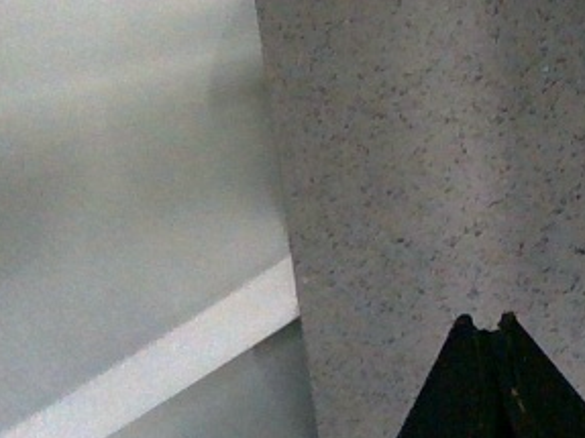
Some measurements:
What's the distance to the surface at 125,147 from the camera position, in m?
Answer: around 0.348 metres
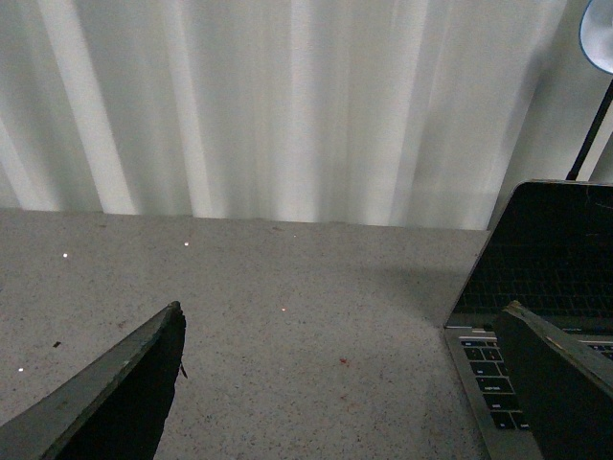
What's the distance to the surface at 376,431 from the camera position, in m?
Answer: around 0.331 metres
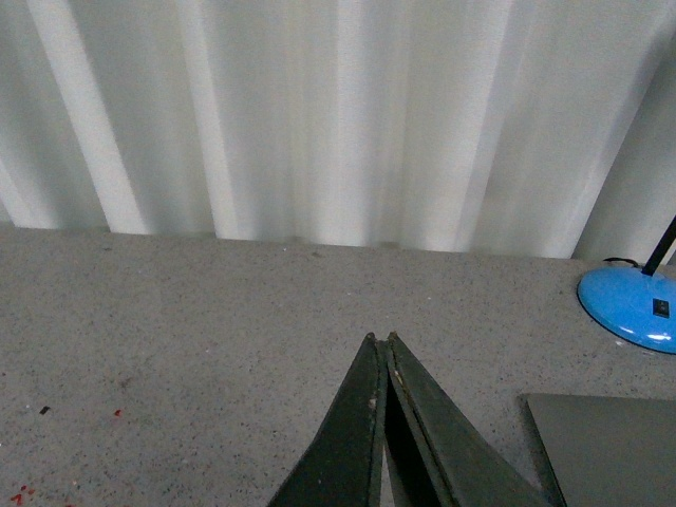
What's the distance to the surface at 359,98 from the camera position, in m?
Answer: around 0.461 metres
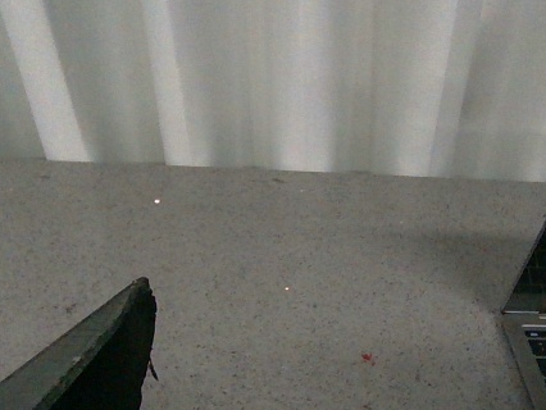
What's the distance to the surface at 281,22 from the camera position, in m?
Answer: around 0.535 metres
